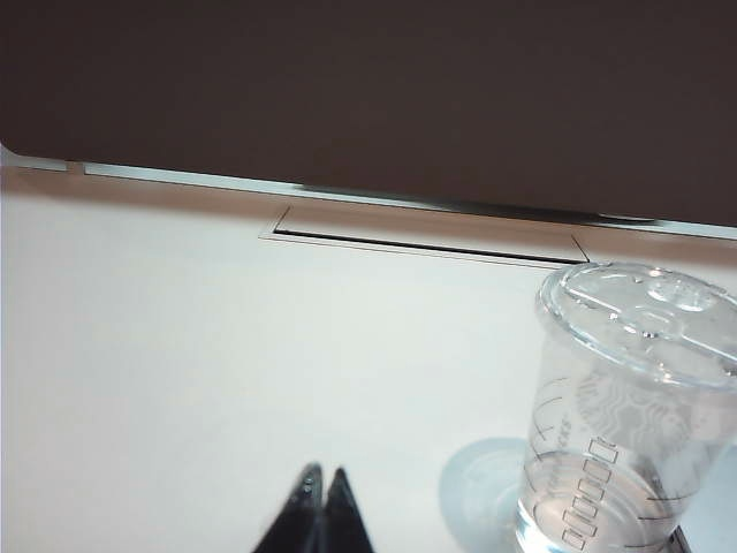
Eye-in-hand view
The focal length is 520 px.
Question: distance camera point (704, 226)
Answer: 721 millimeters.

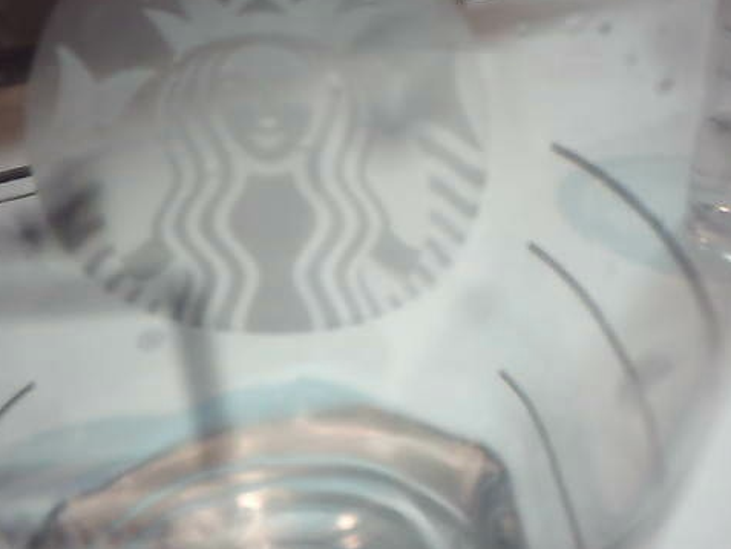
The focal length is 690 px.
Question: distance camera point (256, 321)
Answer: 182 millimeters.

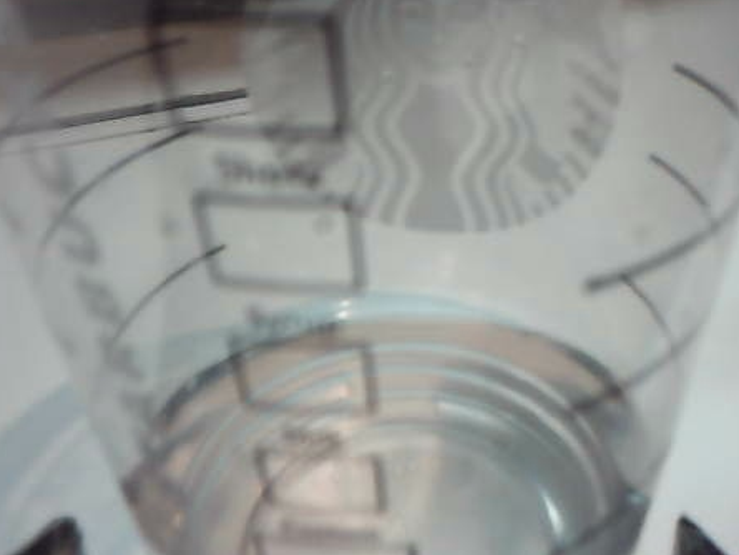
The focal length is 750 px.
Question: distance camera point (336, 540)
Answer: 134 millimeters.

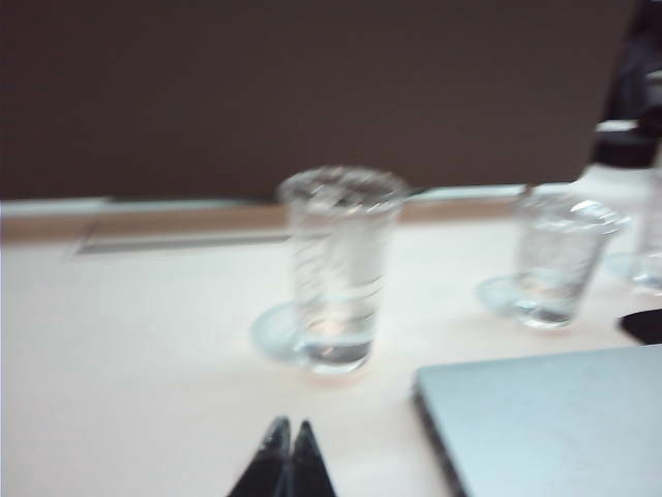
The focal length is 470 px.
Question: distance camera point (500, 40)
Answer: 688 millimeters.

